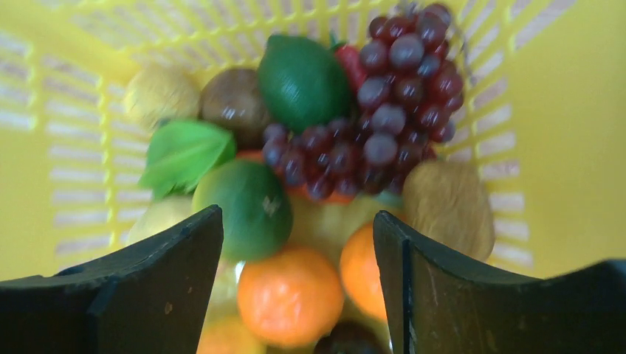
How far do the fingertips need to slide left or right to match up with the brown potato seen at (444, 193) in inches? A rough figure will do. Return JSON. Use signs: + is right.
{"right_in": 3}
teleop check: sideways distance from claw to the red fruit seen at (376, 25) in inches? A rough figure will do. Return JSON. Positive means right.
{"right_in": 2}
If the end effector travels 10 in straight along where it's pointed, does it stop short of the red fruit seen at (376, 25)? Return JSON.
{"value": false}
Determine whether the gripper is lined up with the green fruit seen at (242, 187) to a tolerance of 0.8 in. Return JSON.
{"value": false}
how far ahead along the gripper direction is the brown potato seen at (444, 193)
Report lengths in inches. A rough figure will do. Return JSON.
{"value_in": 1}
